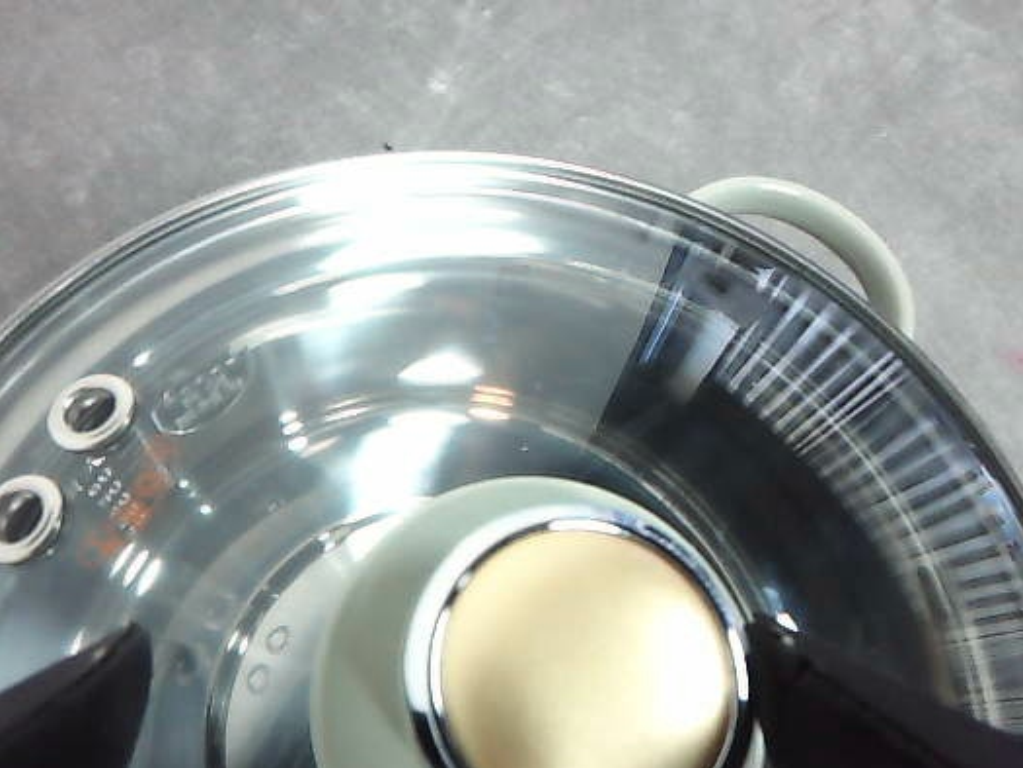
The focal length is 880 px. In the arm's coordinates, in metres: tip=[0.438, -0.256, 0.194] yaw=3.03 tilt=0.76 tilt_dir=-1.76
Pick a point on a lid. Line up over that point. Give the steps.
Lid: at (186, 449)
Spot straight below the gripper: (448, 647)
Offset right in the image: about -0.057 m
Offset up in the image: about 0.056 m
Image right, in the arm's axes = (cos(yaw), sin(yaw)) = (cos(3.03), sin(3.03)) = (-0.994, 0.111)
Image up, in the arm's axes = (-sin(yaw), cos(yaw)) = (-0.111, -0.994)
Move = offset right * image right + offset up * image up = -0.057 * (-0.994, 0.111) + 0.056 * (-0.111, -0.994) = (0.050, -0.062) m
Goal = tip + move = (0.438, -0.256) + (0.050, -0.062) = (0.488, -0.318) m
Length of the move = sqrt(0.050^2 + (-0.062)^2) = 0.080 m
Lined up before moving (within 0.02 m)? 0.080 >= 0.02, so no
